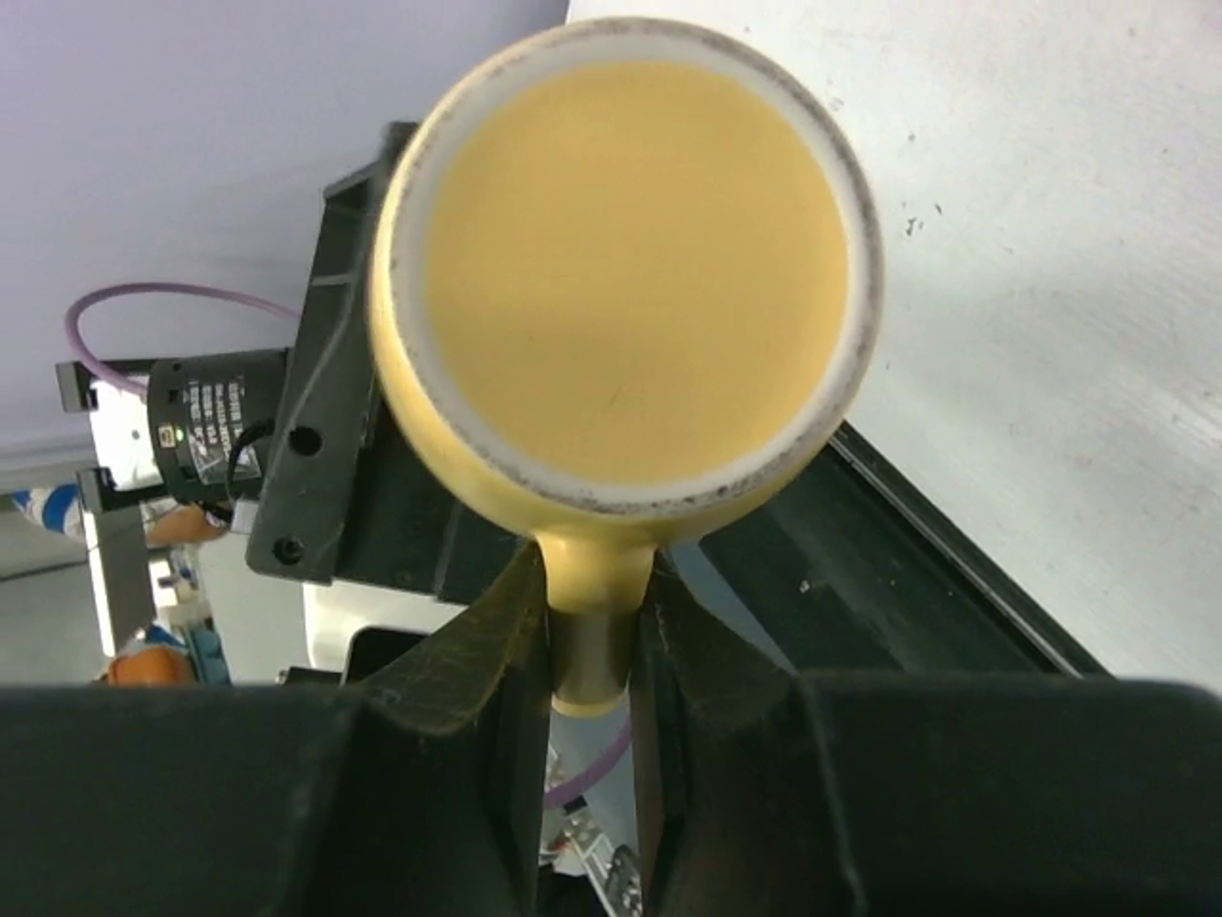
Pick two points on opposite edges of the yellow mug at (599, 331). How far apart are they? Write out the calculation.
True size ~ 5.6 cm
Endpoints: (396, 169), (785, 480)
Size in the image = sqrt((785 - 396)**2 + (480 - 169)**2) = 498 px
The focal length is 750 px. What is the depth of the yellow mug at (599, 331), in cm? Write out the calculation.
Distance from the camera = focal length * true size / size in the image = 750 * 5.6 / 498 = 8.4 cm
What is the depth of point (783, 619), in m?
0.493
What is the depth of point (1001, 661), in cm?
37.2
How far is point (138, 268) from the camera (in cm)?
59.9
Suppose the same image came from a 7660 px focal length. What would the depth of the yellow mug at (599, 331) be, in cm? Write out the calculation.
Distance from the camera = focal length * true size / size in the image = 7660 * 5.6 / 498 = 86.1 cm
